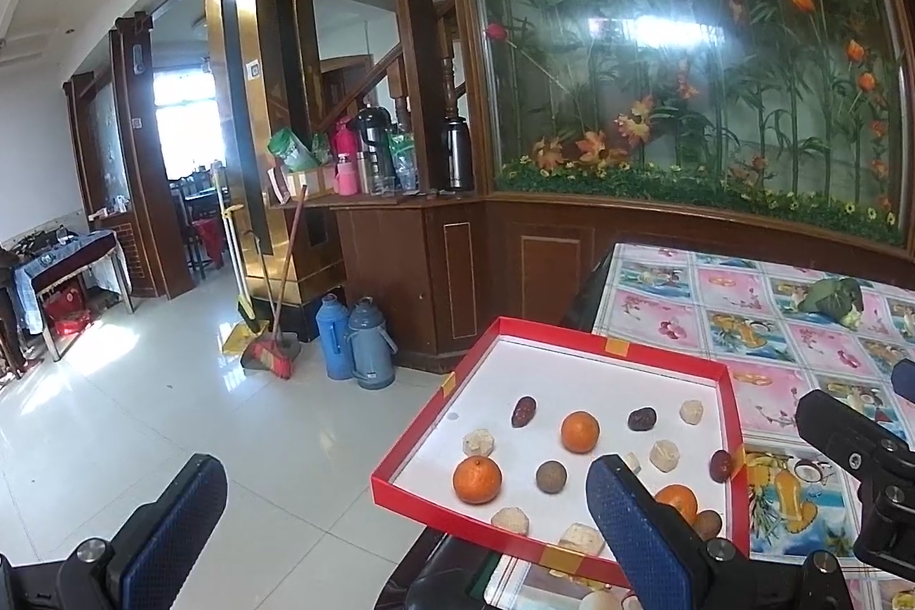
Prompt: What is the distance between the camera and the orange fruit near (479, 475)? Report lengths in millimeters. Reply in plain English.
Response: The camera is separated from the orange fruit near (479, 475) by 273 mm.

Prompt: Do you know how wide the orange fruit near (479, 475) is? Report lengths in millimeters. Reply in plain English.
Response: The orange fruit near (479, 475) measures 34 mm across.

